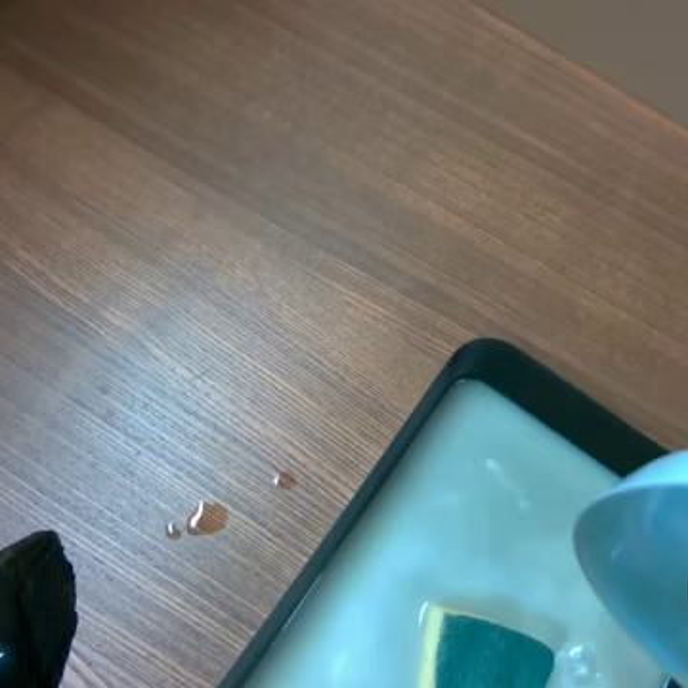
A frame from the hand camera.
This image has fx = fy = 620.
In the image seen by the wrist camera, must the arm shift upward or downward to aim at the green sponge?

The answer is down.

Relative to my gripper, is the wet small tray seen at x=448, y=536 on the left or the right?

Hmm, right.

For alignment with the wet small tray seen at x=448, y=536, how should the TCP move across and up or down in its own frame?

Move the gripper 3.3 centimeters right and 15.4 centimeters down.

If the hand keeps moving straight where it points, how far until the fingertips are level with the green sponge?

11.1 centimeters along the approach axis.

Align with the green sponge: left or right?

Going by the photo, right.

